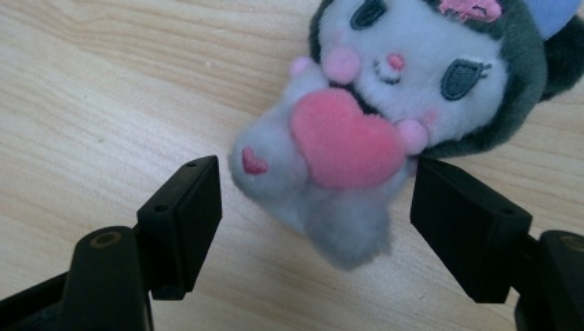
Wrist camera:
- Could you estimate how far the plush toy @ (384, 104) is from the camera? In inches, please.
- In camera coordinates, the plush toy @ (384, 104) has a depth of 3 inches.
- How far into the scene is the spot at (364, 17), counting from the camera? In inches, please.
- The range from the camera to the spot at (364, 17) is 3 inches.
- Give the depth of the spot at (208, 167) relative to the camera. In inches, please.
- The distance between the camera and the spot at (208, 167) comes out to 3 inches.
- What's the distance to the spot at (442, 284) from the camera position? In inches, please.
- From where the picture was taken, the spot at (442, 284) is about 6 inches away.
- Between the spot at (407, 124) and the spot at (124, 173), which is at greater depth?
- Comparing the spot at (124, 173) and the spot at (407, 124), the more distant object is the spot at (124, 173).
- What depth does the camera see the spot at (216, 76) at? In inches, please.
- The spot at (216, 76) is at a depth of 5 inches.
